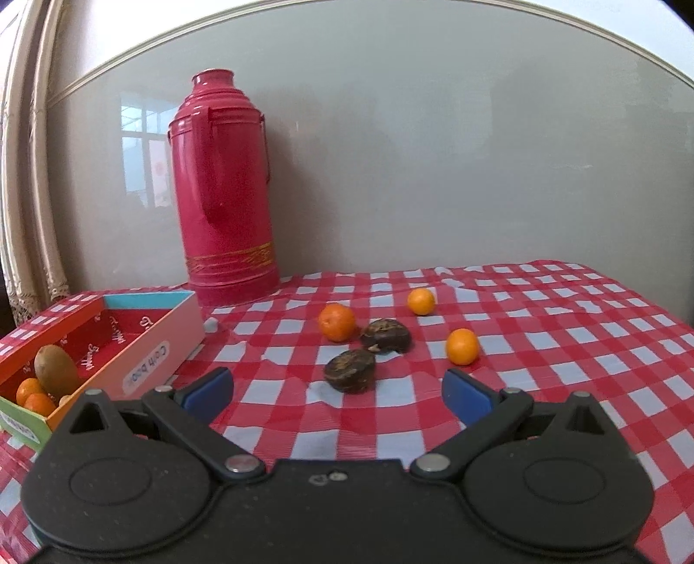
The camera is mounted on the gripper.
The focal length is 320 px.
camera-to-pixel (138, 120) distance: 0.50 meters.
pixel (104, 242) vs the box at (150, 343) closest: The box at (150, 343).
lens-to-pixel (557, 364) distance: 0.24 meters.
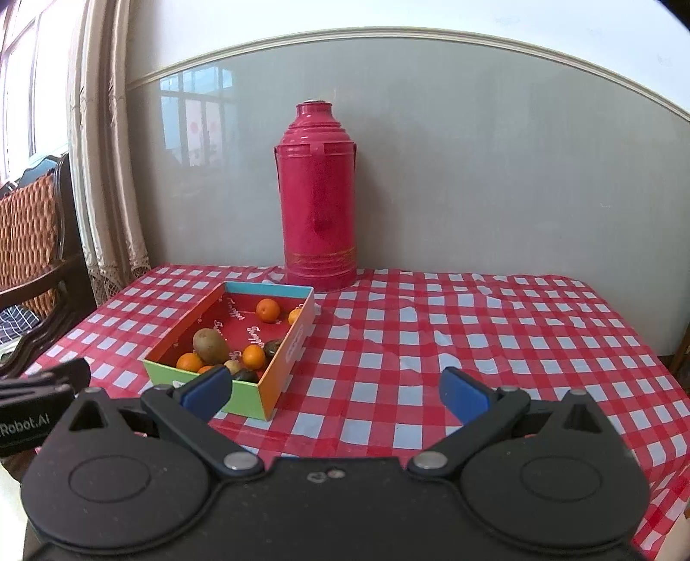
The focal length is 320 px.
camera-to-bench at (474, 327) distance: 0.49 meters.
pixel (544, 409) vs pixel (412, 325) closest: Pixel (544, 409).
lens-to-pixel (338, 297) distance: 0.60 meters.
